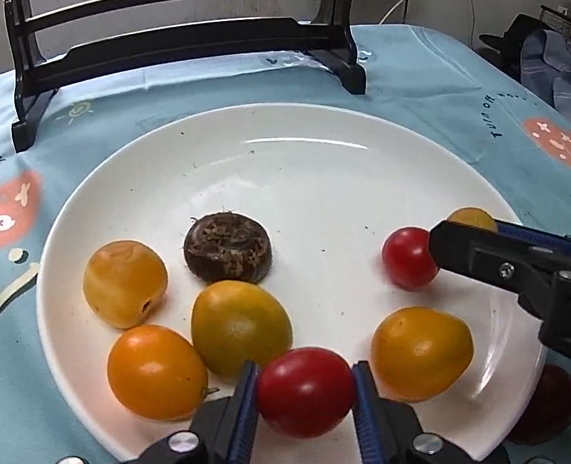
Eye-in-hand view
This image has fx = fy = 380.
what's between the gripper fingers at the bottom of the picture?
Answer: a shiny red round fruit that looks like a cherry tomato is between them.
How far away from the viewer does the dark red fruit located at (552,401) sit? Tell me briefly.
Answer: Close to 0.120 metres.
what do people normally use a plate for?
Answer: it's normally used for holding or serving food.
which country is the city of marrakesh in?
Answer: marrakesh is in morocco.
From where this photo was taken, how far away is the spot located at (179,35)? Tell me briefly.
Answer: Around 0.355 metres.
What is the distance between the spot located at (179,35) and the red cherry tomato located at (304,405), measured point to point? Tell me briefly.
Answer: Best guess: 0.383 metres.
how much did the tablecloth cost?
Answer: i can't tell what it cost just from a photo.
